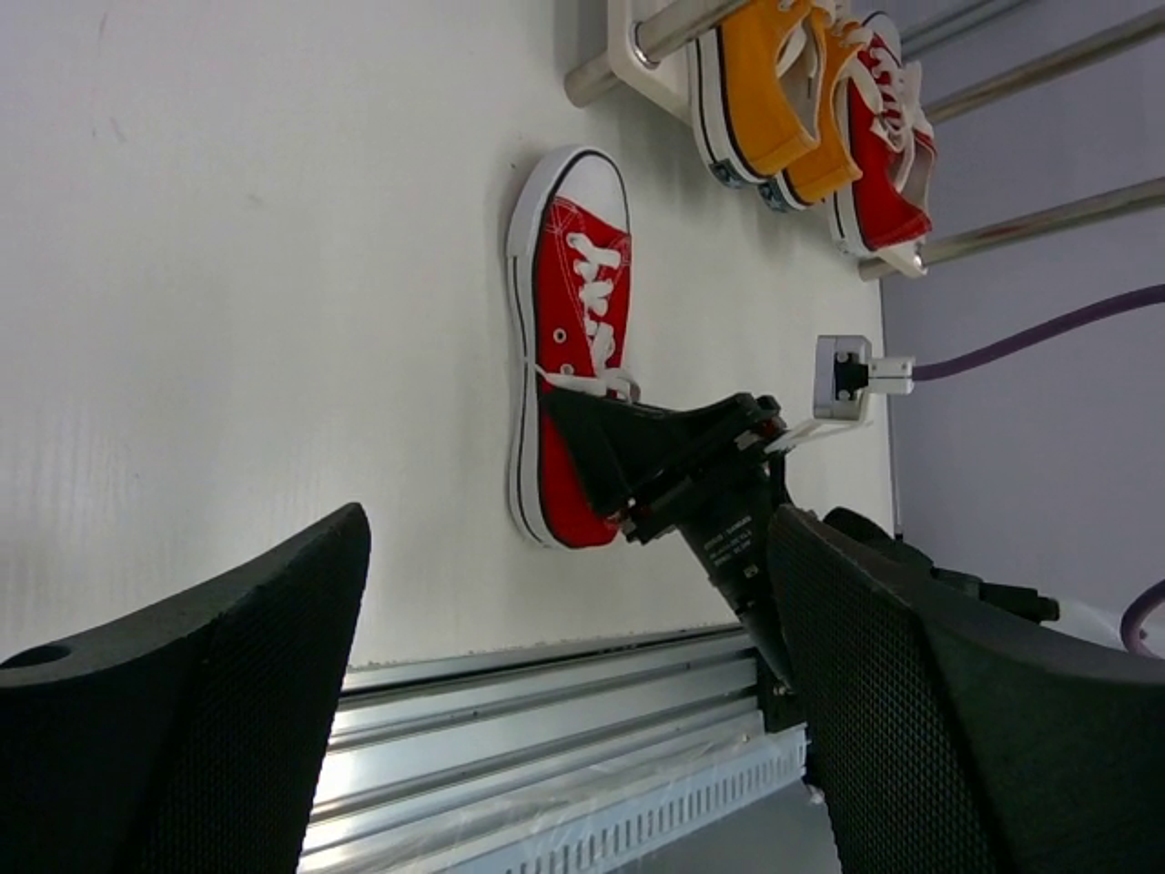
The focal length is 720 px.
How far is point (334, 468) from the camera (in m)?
0.344
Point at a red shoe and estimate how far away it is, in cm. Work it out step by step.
Pixel: (579, 312)
Edges: (568, 148), (574, 548)
Span in the image = sqrt((574 - 568)^2 + (548 - 148)^2) = 400 px
Actual span: about 24.2 cm
Distance from the camera = focal length * actual span / span in the image = 720 * 24.2 / 400 = 43.6 cm
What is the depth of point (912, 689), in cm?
8.7
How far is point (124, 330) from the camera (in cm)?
28.6
